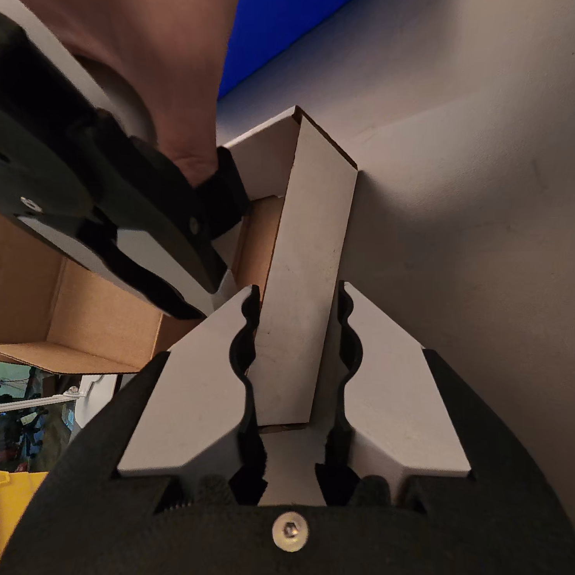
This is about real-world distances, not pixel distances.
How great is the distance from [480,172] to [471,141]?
0.058ft

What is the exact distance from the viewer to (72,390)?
45.6 cm

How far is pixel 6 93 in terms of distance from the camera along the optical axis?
73mm

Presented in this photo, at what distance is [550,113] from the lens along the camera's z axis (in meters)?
0.124

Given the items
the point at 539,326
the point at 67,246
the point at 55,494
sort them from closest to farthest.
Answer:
the point at 55,494 → the point at 539,326 → the point at 67,246

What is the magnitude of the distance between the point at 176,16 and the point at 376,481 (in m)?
0.132

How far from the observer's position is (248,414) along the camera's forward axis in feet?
0.236

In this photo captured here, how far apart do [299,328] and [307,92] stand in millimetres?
195

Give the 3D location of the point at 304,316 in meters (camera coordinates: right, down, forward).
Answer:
(0.009, 0.016, 0.161)

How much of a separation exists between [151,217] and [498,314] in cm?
12.7

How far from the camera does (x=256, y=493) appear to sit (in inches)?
6.91

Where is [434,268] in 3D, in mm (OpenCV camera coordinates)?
(67, -8, 140)

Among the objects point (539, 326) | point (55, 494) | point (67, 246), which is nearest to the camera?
point (55, 494)

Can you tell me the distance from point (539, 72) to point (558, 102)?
19 millimetres

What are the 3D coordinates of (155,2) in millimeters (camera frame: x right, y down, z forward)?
(-37, -79, 97)

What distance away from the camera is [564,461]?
0.297 feet

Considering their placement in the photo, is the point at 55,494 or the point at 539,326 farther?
the point at 539,326

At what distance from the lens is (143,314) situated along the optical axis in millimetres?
223

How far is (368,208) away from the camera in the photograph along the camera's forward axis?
17.8 cm

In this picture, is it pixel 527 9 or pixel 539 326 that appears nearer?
pixel 539 326

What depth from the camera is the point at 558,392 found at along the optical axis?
3.81 inches

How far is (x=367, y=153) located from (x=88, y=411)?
1.627 ft
